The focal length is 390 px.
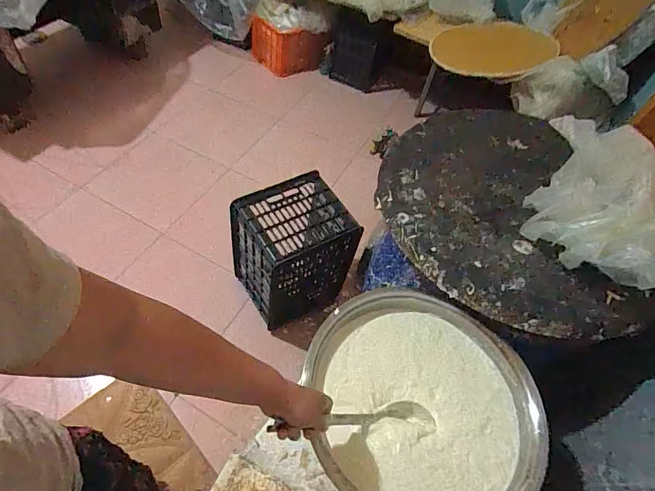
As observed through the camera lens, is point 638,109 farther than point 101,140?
No

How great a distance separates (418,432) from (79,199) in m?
1.68

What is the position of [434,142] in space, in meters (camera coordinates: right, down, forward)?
(0.280, -0.276, 1.061)

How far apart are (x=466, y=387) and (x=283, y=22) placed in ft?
7.21

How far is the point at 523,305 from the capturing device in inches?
29.10

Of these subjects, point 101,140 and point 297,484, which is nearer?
point 297,484

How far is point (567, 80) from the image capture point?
1.67 meters

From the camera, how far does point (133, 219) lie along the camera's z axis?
5.652 ft

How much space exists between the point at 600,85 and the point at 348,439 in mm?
1711

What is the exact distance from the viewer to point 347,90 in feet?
7.16

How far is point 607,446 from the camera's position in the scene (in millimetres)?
846

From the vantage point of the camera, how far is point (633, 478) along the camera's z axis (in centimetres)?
74.6

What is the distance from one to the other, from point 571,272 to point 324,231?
0.66m

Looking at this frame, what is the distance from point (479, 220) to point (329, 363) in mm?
444

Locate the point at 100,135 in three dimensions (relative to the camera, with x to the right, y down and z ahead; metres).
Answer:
(-1.100, -0.534, 1.770)

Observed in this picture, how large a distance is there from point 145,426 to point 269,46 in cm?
242.4

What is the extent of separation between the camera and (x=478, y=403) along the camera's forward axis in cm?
74.6

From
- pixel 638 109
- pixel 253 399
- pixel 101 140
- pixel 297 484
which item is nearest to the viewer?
pixel 253 399

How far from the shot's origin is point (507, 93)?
5.569 ft

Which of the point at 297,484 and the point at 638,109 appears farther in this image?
the point at 638,109

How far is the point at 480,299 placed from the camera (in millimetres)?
756

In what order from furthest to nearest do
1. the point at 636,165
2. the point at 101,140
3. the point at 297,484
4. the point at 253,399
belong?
the point at 101,140 → the point at 636,165 → the point at 297,484 → the point at 253,399

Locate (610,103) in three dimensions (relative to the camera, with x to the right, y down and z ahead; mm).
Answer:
(1108, -563, 1633)
